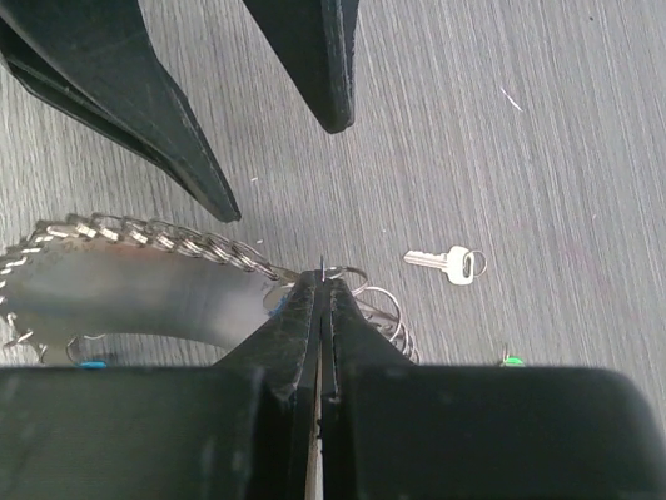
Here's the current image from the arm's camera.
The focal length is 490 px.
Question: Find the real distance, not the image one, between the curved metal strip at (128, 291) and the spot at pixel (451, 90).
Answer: 9.6in

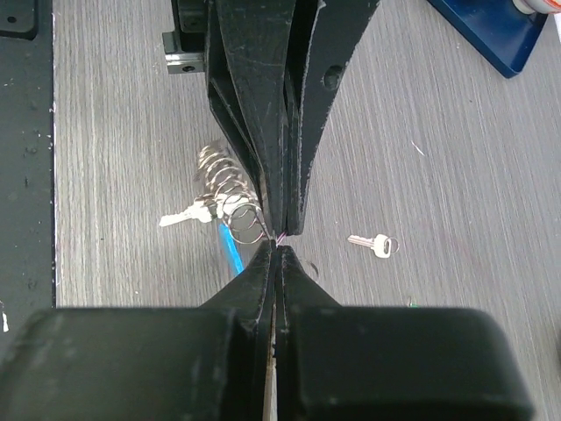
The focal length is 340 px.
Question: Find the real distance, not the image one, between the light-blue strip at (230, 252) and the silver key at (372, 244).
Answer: 6.0in

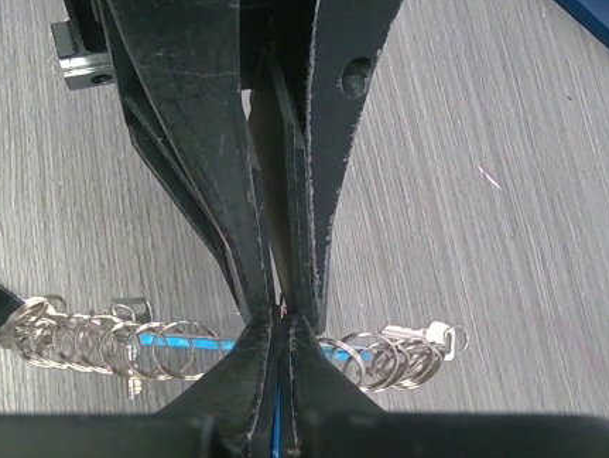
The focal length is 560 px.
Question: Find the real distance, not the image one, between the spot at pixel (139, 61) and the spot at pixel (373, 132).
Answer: 11.6in

